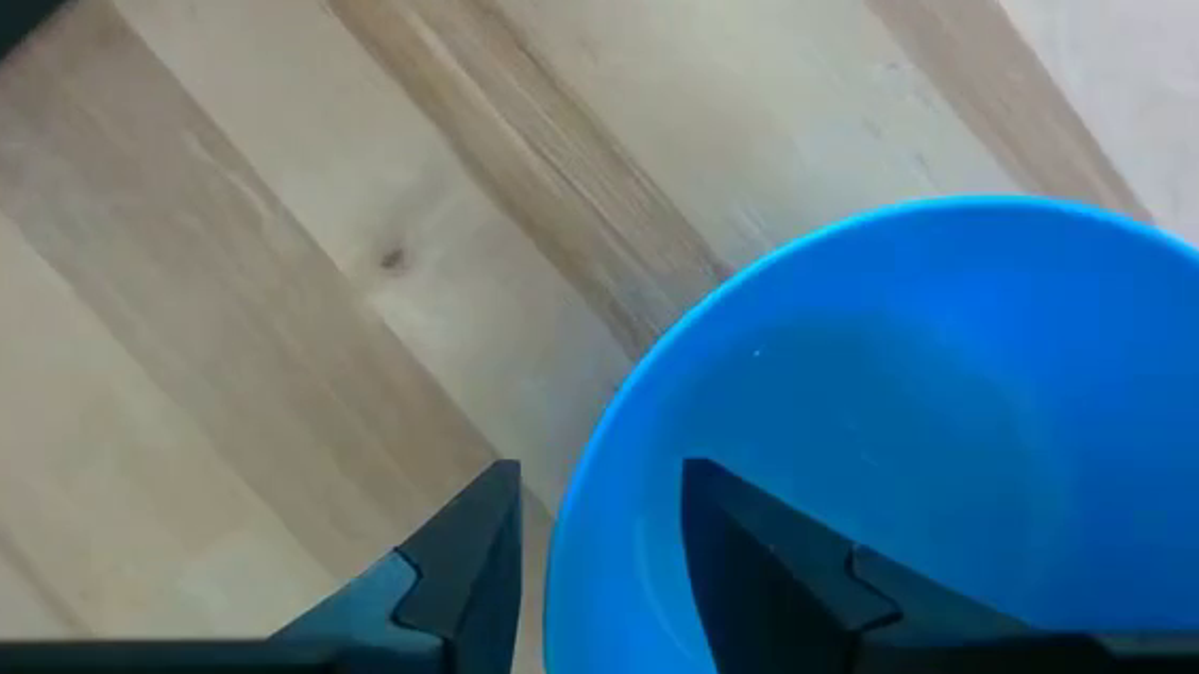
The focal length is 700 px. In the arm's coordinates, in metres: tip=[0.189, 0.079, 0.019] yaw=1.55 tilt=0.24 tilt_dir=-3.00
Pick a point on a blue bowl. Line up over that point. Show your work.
Blue bowl: pixel (953, 373)
Going straight down, the gripper lands at: (614, 467)
Gap right in the image ≈ 0.067 m
Gap up in the image ≈ 0.017 m
Image right, in the arm's axes = (cos(yaw), sin(yaw)) = (cos(1.55), sin(1.55)) = (0.021, 1.000)
Image up, in the arm's axes = (-sin(yaw), cos(yaw)) = (-1.000, 0.021)
Move = gap right × image right + gap up × image up = 0.067 × (0.021, 1.000) + 0.017 × (-1.000, 0.021) = (-0.016, 0.067) m
Goal = tip + move = (0.189, 0.079) + (-0.016, 0.067) = (0.173, 0.146) m
Distance to move = √((-0.016)² + 0.067²) = 0.069 m
Lined up already (within 0.02 m)? 0.069 ≥ 0.02, so no
